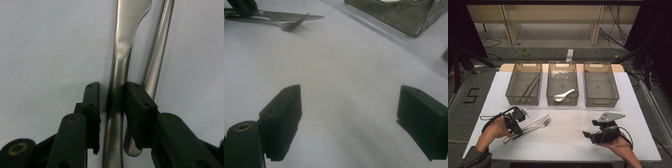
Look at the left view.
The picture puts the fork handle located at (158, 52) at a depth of 103 mm.
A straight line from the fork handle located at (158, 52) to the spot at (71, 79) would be 61 mm long.
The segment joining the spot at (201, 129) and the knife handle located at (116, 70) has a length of 79 mm.
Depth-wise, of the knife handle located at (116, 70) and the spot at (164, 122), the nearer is the spot at (164, 122).
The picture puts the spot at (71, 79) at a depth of 103 mm.
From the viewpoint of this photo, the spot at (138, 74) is 104 mm away.
